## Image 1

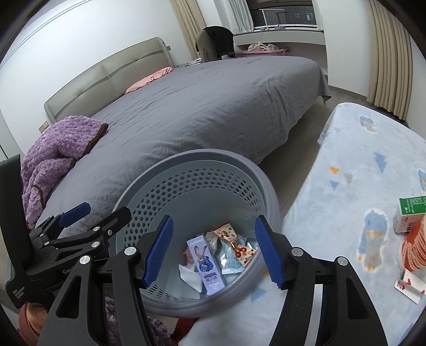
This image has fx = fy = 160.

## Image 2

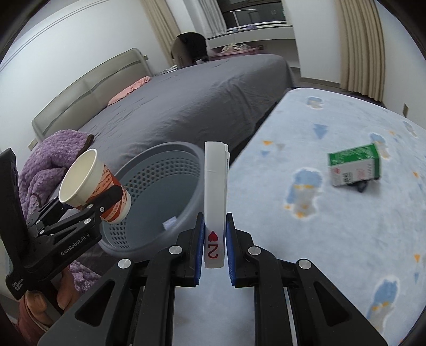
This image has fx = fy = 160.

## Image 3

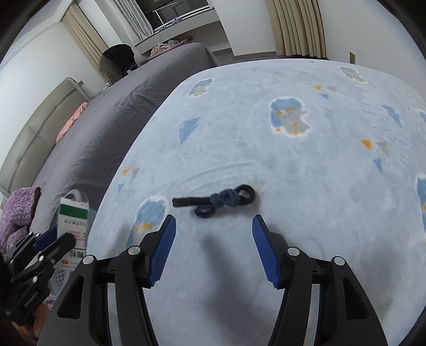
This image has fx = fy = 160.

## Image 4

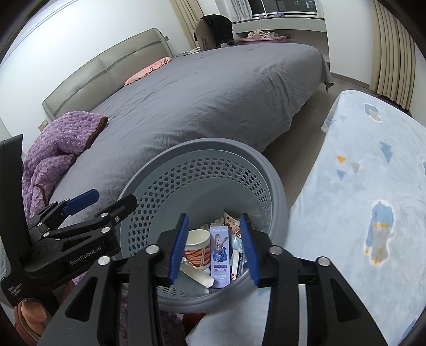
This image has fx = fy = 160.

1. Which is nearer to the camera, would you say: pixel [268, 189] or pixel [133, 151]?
pixel [268, 189]
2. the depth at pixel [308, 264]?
~6.8 cm
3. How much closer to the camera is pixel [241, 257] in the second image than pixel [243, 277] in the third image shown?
3.8 cm
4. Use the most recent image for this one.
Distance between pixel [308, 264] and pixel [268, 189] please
~13.3 cm
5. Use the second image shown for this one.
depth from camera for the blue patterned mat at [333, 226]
~15.7 cm
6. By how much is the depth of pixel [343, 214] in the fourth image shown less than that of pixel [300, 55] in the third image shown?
98.3 cm
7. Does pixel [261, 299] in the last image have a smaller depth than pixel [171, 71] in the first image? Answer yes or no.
yes
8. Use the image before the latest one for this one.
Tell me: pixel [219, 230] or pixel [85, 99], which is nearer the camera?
pixel [219, 230]
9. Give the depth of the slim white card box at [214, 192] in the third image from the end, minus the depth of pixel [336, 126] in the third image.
-4.3 cm
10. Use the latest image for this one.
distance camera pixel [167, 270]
~6.6 cm
